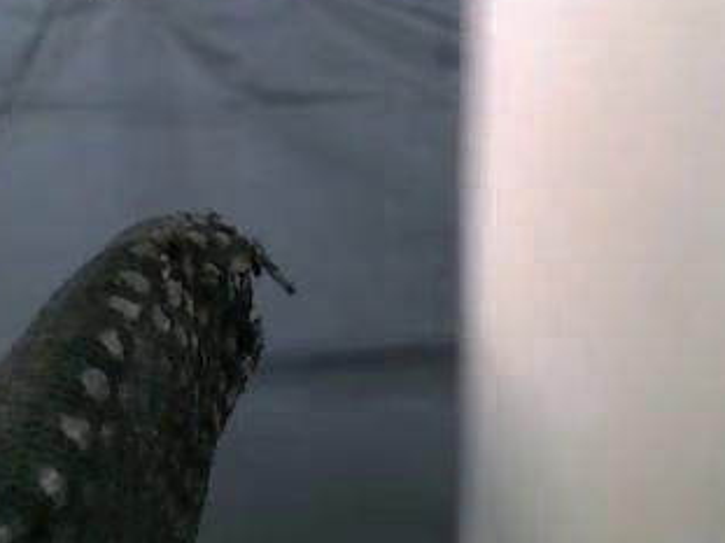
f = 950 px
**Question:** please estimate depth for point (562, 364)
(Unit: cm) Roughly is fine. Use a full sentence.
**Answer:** In this image, the depth of point (562, 364) is roughly 7 centimeters.

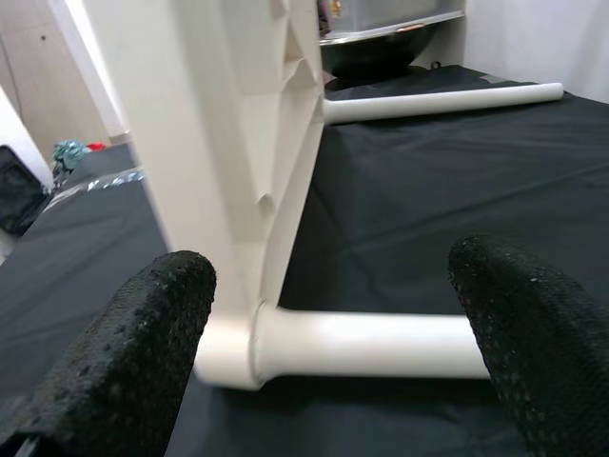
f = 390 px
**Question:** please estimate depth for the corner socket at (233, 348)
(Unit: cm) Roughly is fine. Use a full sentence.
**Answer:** In this image, the depth of the corner socket at (233, 348) is roughly 22 centimeters.

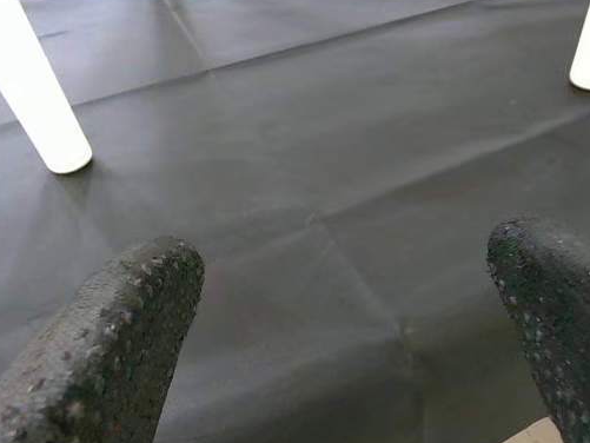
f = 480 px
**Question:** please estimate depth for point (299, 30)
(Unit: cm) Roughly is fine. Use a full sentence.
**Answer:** In this image, the depth of point (299, 30) is roughly 42 centimeters.

